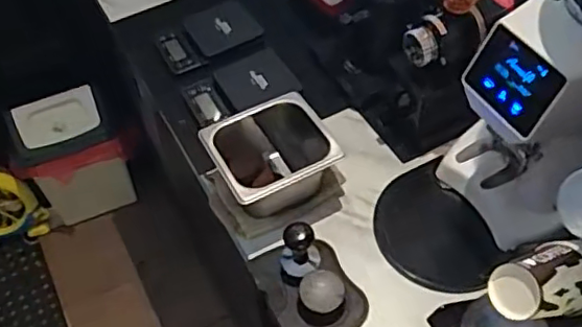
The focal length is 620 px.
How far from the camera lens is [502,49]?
0.728m

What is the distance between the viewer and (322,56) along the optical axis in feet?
3.732

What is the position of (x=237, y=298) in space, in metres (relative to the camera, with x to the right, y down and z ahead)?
(-0.141, 0.355, 1.621)

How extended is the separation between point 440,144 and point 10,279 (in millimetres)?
1312

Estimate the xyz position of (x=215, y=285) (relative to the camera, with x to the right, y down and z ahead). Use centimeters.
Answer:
(-20.2, 32.8, 164.7)

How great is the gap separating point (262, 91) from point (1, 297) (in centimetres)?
110.1

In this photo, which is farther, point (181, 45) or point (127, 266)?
point (127, 266)

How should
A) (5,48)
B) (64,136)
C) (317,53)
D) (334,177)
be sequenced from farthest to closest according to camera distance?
(64,136) → (5,48) → (317,53) → (334,177)

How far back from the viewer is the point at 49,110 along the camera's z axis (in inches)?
61.81

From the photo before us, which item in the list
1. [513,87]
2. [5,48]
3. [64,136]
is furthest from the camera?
[64,136]

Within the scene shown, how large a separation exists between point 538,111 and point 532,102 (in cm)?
1.2

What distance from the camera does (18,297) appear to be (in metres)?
1.693

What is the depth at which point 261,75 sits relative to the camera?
1.073 m

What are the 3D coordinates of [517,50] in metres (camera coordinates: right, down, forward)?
(0.257, -0.128, 0.708)

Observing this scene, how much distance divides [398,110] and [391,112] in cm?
1.3

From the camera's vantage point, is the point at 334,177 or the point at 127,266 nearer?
the point at 334,177

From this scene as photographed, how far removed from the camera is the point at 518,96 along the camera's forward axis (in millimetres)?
711

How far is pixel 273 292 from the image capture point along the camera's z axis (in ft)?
2.817

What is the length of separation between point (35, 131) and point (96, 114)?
16.5 cm

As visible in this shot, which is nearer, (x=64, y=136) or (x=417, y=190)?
(x=417, y=190)

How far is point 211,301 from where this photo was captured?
164.0 centimetres

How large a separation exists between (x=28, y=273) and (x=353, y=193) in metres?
1.172

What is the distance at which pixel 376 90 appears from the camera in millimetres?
1049
